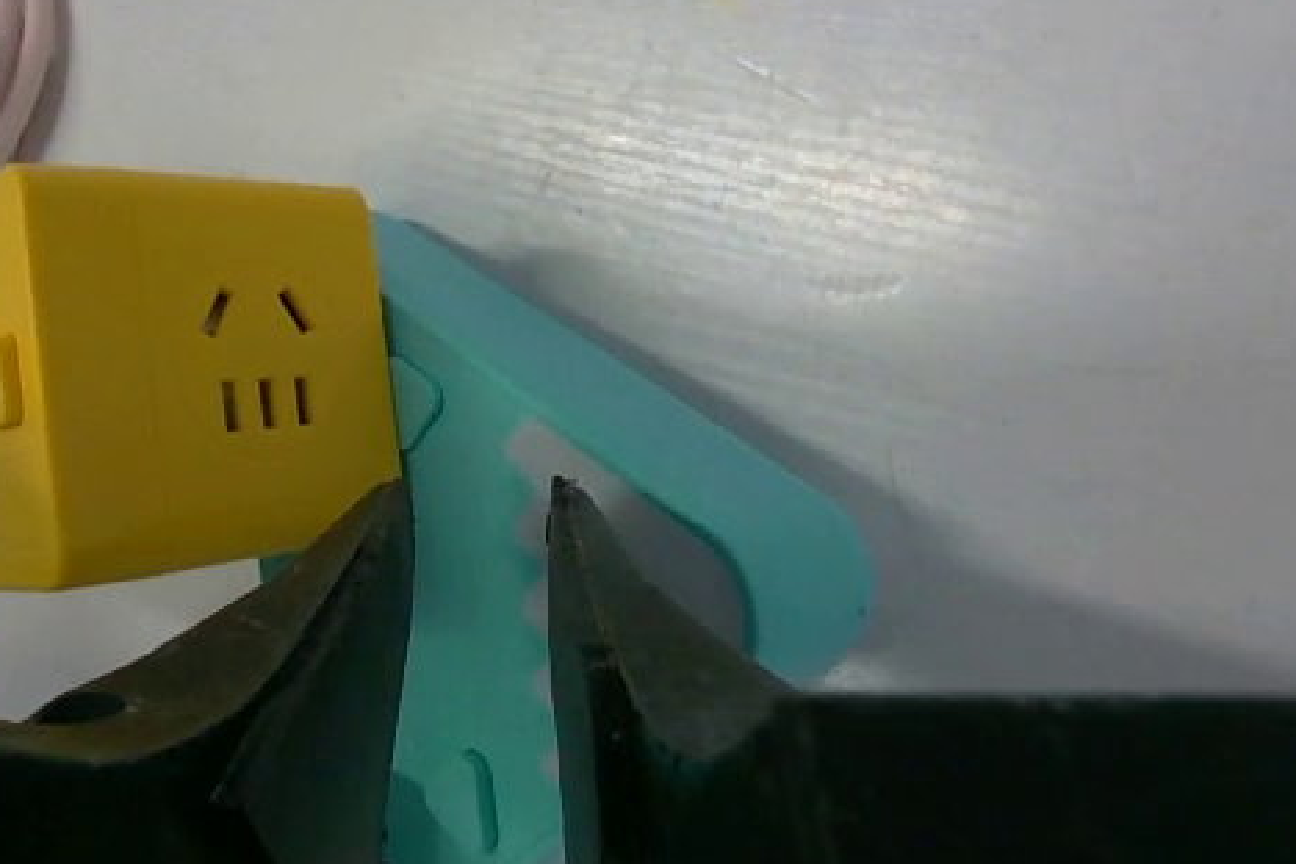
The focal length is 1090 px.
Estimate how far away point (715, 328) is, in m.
0.192
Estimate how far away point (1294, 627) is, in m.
0.147
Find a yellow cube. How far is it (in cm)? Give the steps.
Location: (150, 353)
Edge pixels: (127, 174), (170, 568)
Span in pixels = sqrt((170 - 127)^2 + (568 - 174)^2) = 396 px
Real span: about 5.5 cm
Distance = focal length * real span / span in pixels = 1090 * 5.5 / 396 = 15.1 cm
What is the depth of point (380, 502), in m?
0.137
